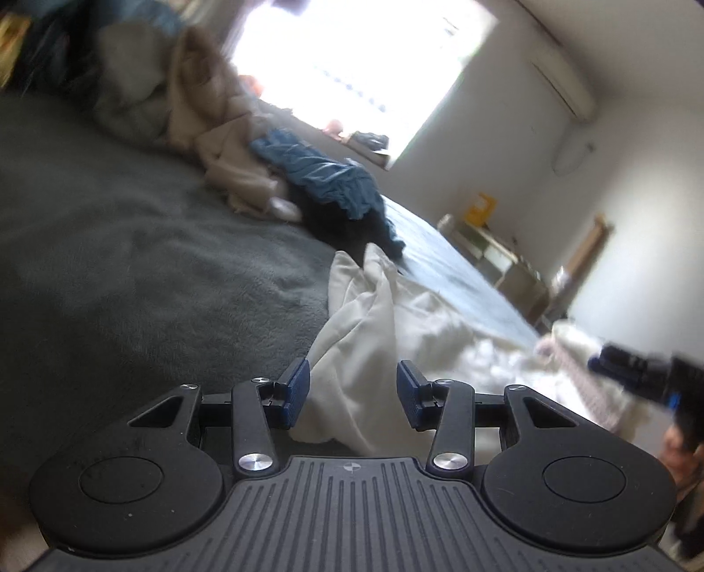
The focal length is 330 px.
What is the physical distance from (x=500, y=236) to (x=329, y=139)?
1.54 m

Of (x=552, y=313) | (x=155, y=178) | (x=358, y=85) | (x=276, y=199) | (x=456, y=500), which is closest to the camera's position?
(x=456, y=500)

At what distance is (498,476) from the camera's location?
0.06 metres

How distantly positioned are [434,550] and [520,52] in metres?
3.05

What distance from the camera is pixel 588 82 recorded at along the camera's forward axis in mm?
1962

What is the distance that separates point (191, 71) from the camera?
43.2cm

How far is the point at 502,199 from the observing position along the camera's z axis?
2.51 metres

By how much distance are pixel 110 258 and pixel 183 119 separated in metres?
0.37

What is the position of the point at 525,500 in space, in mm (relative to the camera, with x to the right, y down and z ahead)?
(32, 39, 47)

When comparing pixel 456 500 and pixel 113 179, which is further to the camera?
pixel 113 179

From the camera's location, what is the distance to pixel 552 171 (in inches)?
93.21

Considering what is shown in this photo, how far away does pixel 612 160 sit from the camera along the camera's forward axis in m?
1.83

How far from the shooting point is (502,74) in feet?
6.63

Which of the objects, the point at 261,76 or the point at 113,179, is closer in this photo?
the point at 113,179

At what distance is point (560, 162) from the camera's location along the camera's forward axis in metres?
2.32

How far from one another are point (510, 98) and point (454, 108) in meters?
0.54

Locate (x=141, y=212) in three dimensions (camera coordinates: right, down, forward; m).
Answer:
(-0.186, -0.069, 0.243)

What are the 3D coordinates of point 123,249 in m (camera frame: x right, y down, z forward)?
(-0.163, -0.029, 0.193)

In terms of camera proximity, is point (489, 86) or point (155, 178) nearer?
point (155, 178)

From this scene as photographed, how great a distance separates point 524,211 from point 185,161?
2769 millimetres

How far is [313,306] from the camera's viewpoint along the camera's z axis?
0.29 meters

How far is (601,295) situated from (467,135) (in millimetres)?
1513

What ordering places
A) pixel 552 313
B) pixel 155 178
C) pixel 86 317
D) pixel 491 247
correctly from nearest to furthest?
1. pixel 86 317
2. pixel 155 178
3. pixel 552 313
4. pixel 491 247
